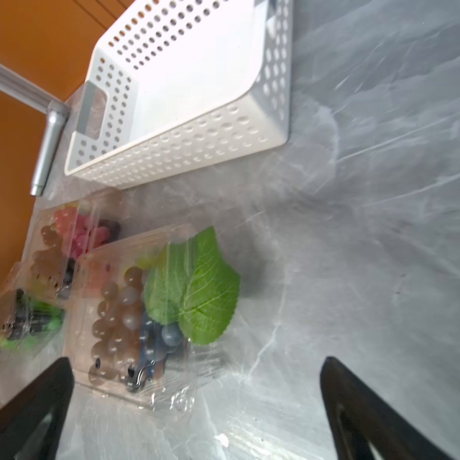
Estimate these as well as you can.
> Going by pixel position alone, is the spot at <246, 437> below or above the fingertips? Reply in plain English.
In the frame, the spot at <246, 437> is below the fingertips.
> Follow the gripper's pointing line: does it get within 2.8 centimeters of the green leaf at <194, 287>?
no
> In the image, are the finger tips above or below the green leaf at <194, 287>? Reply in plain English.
The finger tips appear below the green leaf at <194, 287> in the image.
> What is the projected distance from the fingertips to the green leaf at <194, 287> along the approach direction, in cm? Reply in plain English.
Along the tool axis, the green leaf at <194, 287> sits beyond the tool tip by 9.1 centimeters.
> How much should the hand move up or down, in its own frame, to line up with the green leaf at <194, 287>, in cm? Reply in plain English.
For the arm to point straight at the green leaf at <194, 287>, its up/down shift in the gripper's own frame is 3.8 centimeters down.
